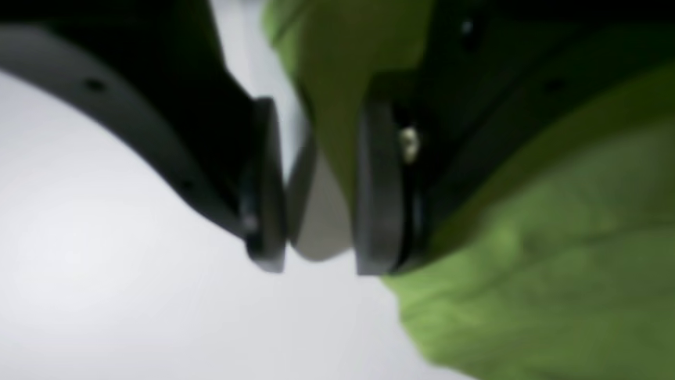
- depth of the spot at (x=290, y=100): 11.2 cm
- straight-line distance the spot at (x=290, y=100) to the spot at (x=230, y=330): 6.5 cm
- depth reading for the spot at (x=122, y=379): 11.1 cm
